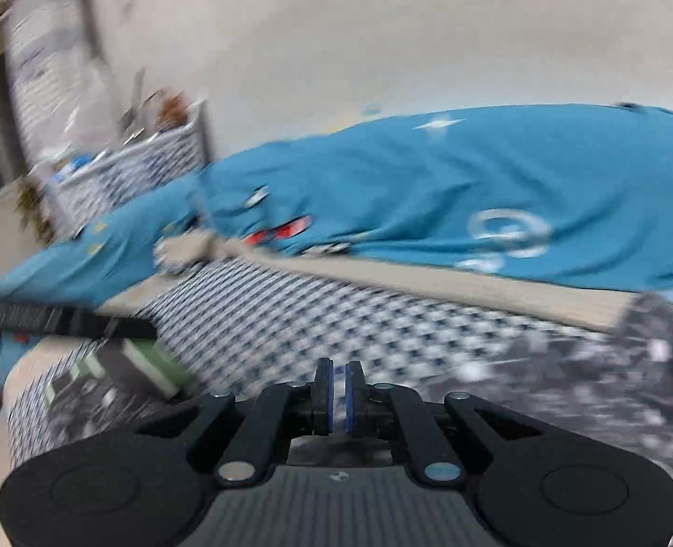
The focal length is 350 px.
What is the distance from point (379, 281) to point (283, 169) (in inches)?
9.52

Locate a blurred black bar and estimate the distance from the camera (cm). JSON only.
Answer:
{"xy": [54, 319], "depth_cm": 11.6}

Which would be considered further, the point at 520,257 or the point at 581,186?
the point at 520,257

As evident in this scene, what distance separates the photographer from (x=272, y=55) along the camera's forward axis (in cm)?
52.5

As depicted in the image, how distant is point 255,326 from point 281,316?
3.2 centimetres

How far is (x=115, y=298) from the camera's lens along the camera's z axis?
54.8 cm

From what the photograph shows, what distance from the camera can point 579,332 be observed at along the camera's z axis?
23.3cm

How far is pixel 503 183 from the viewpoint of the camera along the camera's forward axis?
0.955 feet

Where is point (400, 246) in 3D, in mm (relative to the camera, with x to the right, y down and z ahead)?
(69, -29, 379)

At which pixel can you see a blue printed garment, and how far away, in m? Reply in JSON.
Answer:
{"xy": [477, 185], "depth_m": 0.311}

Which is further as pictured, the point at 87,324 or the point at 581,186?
the point at 581,186

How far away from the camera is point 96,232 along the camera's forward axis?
52.4 centimetres

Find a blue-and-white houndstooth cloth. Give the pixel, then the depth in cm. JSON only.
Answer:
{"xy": [313, 308], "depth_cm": 38.9}

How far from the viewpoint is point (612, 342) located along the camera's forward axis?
17.9 cm

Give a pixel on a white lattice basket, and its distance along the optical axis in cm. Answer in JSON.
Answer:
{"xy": [162, 157], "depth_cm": 69.3}

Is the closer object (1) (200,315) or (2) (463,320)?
(2) (463,320)

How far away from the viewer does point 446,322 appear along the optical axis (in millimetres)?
305

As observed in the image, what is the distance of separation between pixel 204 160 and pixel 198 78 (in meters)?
0.21

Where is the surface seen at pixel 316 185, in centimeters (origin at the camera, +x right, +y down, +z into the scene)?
(-2.8, -11.9, 46.5)

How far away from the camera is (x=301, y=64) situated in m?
0.50

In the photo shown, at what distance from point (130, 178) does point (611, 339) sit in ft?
2.69
